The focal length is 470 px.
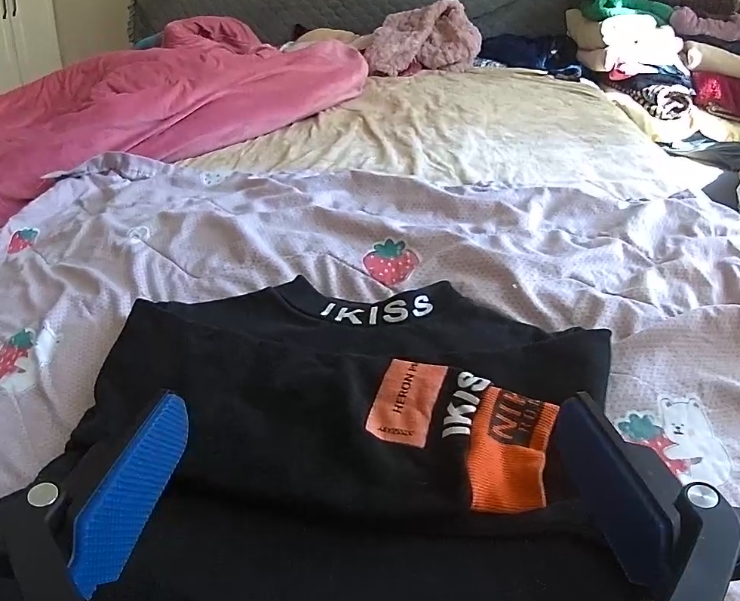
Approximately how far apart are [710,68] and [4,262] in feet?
6.24

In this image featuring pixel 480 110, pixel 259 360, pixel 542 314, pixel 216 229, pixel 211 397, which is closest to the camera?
pixel 211 397

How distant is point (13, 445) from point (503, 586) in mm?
363

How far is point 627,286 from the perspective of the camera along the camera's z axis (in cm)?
40.6

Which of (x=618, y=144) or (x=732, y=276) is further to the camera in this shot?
(x=618, y=144)

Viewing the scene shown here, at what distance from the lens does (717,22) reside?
41.40 inches

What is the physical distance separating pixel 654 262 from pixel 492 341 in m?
0.24

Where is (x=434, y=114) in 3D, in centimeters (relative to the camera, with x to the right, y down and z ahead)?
(14.5, -41.2, 96.8)

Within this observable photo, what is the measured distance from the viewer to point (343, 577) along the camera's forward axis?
21.7cm

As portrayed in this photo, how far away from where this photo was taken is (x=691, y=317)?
1.110ft

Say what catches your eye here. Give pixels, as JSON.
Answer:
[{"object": "lilac strawberry-print sheet", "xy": [528, 242]}]

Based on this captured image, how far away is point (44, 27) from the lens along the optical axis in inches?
75.11

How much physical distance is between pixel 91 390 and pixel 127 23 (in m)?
2.46

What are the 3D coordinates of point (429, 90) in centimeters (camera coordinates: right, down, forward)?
(16.7, -58.7, 119.7)

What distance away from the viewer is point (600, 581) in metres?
0.20

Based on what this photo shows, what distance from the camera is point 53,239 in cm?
54.8

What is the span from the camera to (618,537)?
73 millimetres

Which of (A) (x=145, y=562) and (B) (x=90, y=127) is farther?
(B) (x=90, y=127)
